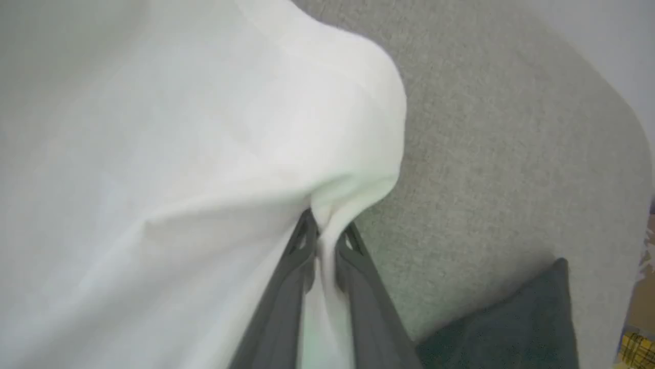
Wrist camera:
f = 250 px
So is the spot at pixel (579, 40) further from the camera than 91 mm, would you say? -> yes
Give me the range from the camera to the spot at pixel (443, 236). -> approx. 11.1 cm
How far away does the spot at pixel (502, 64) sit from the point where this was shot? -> approx. 12.2 cm
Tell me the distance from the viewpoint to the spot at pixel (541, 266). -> approx. 12.4 cm
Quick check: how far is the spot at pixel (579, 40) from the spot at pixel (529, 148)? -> approx. 8.6 cm
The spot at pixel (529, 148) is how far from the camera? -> approx. 12.4 cm
